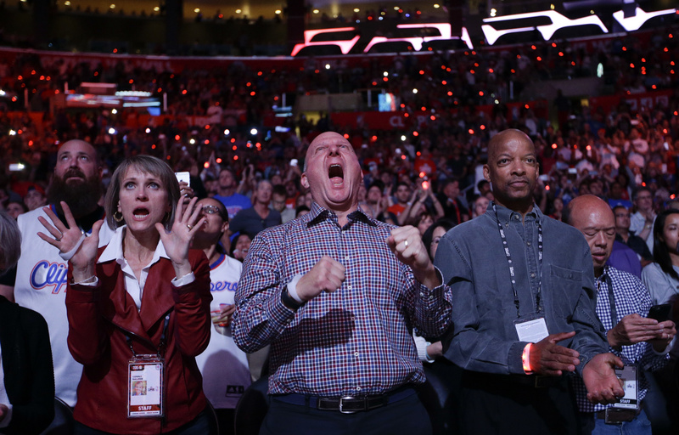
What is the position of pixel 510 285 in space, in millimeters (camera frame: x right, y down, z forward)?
(644, 254, 2631)

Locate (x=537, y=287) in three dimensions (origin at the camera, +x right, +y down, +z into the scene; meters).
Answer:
(0.75, 0.26, 2.63)

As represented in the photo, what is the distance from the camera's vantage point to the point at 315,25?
2655 cm

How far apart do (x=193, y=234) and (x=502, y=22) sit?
72.7ft

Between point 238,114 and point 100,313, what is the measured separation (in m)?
17.3

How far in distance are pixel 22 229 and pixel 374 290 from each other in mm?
1758

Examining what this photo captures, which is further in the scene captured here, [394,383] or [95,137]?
[95,137]

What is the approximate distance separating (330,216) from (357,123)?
1575cm

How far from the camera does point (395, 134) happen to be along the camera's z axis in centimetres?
1797

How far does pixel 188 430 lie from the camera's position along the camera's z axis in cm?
252

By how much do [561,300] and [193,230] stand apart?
1.39 m

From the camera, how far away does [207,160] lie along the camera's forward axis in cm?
1261

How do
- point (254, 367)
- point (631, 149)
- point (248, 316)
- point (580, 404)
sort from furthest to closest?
1. point (631, 149)
2. point (254, 367)
3. point (580, 404)
4. point (248, 316)

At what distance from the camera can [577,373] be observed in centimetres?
261

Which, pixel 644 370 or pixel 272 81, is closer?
pixel 644 370

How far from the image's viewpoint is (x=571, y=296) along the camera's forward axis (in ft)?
8.71

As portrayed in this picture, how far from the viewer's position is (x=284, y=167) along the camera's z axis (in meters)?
12.5

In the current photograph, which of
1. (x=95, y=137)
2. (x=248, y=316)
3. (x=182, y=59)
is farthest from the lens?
(x=182, y=59)

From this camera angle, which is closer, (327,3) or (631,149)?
(631,149)

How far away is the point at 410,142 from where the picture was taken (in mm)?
16156

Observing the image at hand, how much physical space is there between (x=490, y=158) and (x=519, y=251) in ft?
1.36

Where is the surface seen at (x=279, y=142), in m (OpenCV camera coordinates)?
(-1.36, -1.70, 15.84)

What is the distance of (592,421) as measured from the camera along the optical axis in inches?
119
